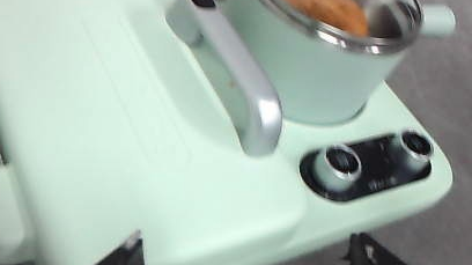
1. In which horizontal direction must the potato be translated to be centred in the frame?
left
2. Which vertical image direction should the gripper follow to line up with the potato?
up
